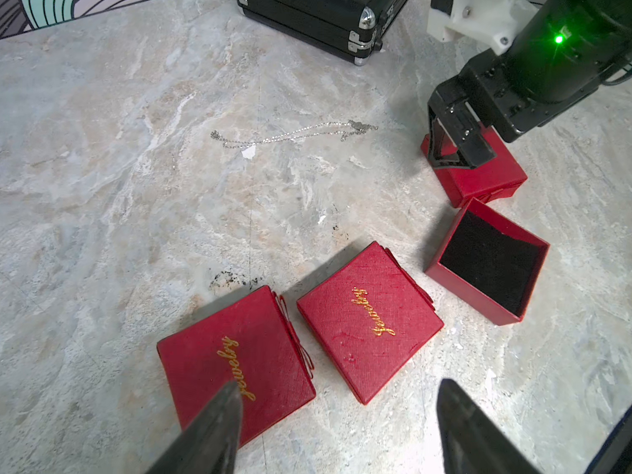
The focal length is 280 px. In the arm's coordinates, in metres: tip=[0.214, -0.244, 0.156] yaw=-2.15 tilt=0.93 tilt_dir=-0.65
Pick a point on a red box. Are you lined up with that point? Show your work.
Red box: pixel (370, 315)
Going straight down, the gripper lands at: (323, 383)
Gap right in the image ≈ 0.035 m
Gap up in the image ≈ 0.044 m
Image right, in the arm's axes = (cos(yaw), sin(yaw)) = (cos(-2.15), sin(-2.15)) = (-0.547, -0.837)
Image up, in the arm's axes = (-sin(yaw), cos(yaw)) = (0.837, -0.547)
Move = gap right × image right + gap up × image up = 0.035 × (-0.547, -0.837) + 0.044 × (0.837, -0.547) = (0.018, -0.053) m
Target = tip + move = (0.214, -0.244) + (0.018, -0.053) = (0.232, -0.297) m
Length of the move = √(0.018² + (-0.053)²) = 0.056 m
Lined up (within 0.02 m)? 0.056 ≥ 0.02, so no
